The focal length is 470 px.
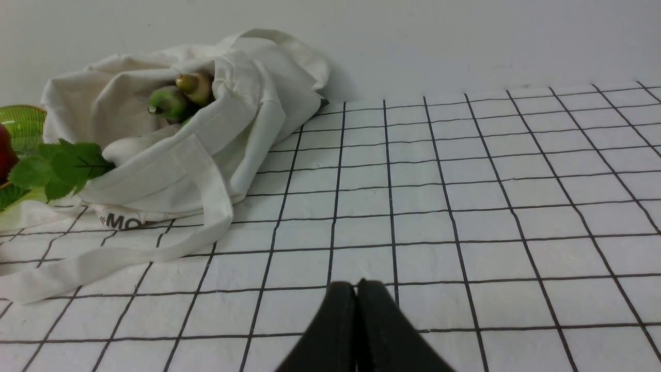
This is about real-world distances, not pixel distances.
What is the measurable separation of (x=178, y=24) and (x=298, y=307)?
14.93 inches

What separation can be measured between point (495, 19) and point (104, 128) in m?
0.42

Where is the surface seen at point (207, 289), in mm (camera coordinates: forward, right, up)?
(336, -88, -71)

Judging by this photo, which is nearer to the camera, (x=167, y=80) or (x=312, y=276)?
(x=312, y=276)

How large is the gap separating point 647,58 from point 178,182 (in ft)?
1.74

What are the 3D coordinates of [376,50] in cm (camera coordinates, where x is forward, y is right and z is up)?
(54.2, 5.3, 16.2)

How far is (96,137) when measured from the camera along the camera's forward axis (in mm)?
434

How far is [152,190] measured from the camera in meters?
0.37

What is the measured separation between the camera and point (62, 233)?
396mm

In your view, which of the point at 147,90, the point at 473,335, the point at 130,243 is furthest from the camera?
the point at 147,90

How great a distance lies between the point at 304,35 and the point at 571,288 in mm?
378

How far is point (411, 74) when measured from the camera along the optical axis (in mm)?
557

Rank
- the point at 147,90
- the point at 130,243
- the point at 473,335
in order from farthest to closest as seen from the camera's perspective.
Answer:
the point at 147,90
the point at 130,243
the point at 473,335

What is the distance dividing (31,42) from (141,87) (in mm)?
201

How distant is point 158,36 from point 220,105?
0.22 metres

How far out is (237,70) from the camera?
1.376ft

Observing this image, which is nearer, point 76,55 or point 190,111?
point 190,111

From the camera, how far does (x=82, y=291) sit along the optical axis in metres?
0.34

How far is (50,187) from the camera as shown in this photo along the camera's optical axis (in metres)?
0.34

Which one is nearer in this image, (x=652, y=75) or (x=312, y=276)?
(x=312, y=276)

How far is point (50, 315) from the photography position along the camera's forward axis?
0.32m

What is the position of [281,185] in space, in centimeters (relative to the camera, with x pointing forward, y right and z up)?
(43.5, -4.6, 0.5)

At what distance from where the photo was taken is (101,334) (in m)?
0.31
